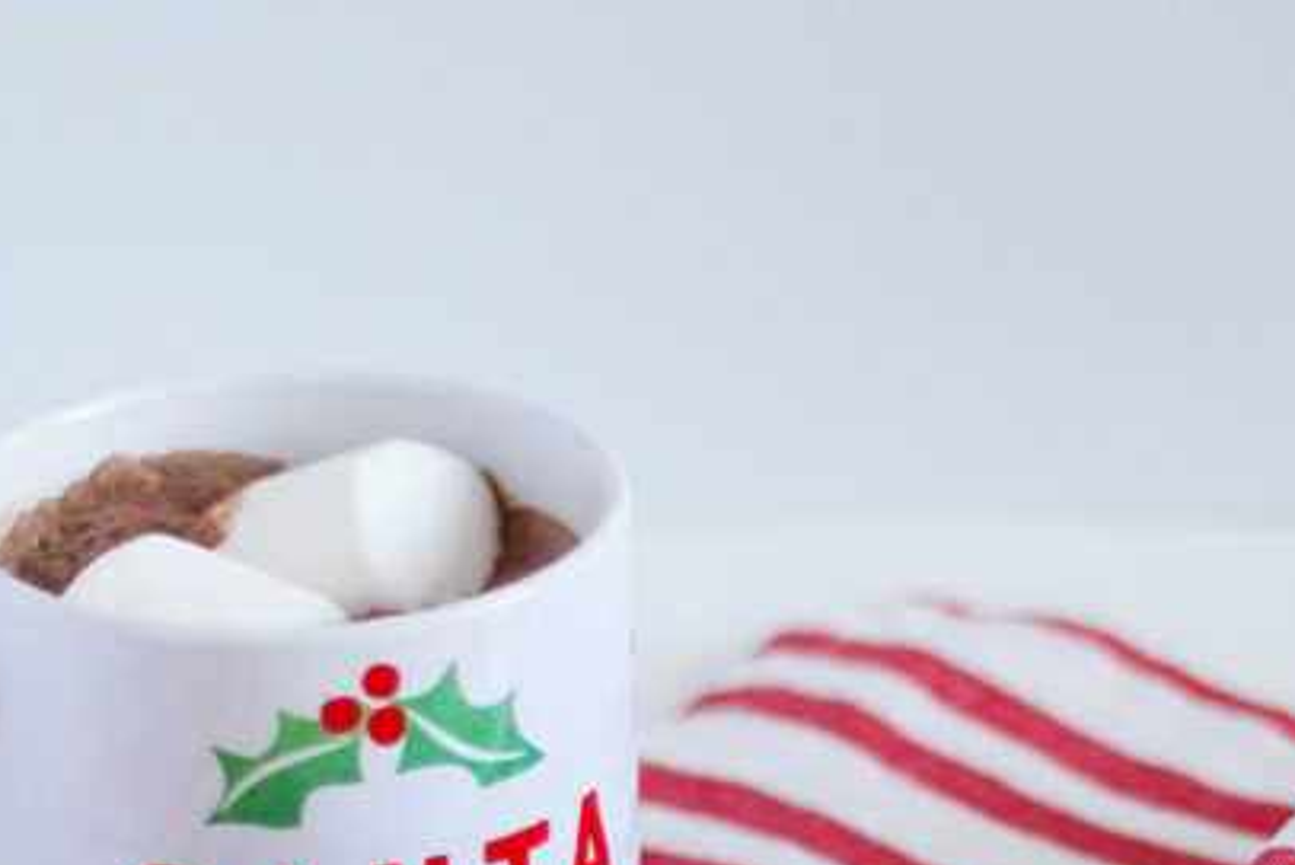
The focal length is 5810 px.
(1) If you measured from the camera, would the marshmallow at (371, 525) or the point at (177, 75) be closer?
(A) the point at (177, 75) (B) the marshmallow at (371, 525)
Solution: B
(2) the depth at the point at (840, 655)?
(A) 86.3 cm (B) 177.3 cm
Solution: A
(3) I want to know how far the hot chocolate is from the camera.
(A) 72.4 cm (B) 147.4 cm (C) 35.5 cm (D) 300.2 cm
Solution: A
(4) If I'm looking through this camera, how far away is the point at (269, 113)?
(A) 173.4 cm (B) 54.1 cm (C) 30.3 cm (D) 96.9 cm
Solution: D
